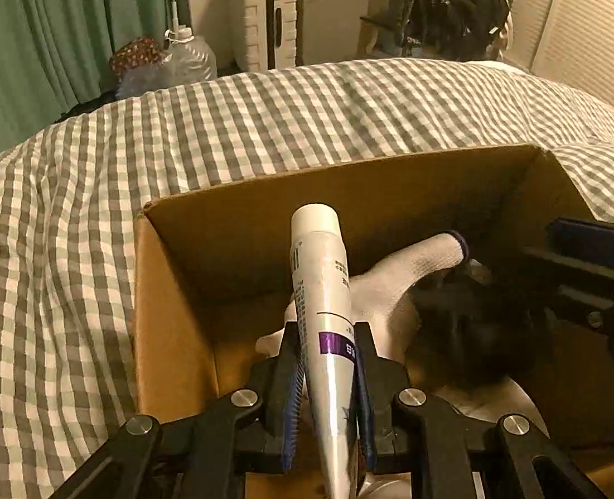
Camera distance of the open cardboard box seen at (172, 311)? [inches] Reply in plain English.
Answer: The depth of the open cardboard box seen at (172, 311) is 5.7 inches.
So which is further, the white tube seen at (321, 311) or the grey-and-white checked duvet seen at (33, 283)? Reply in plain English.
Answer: Comparing the grey-and-white checked duvet seen at (33, 283) and the white tube seen at (321, 311), the more distant object is the grey-and-white checked duvet.
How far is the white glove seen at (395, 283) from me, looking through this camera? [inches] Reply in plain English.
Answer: In camera coordinates, the white glove seen at (395, 283) has a depth of 6.7 inches.
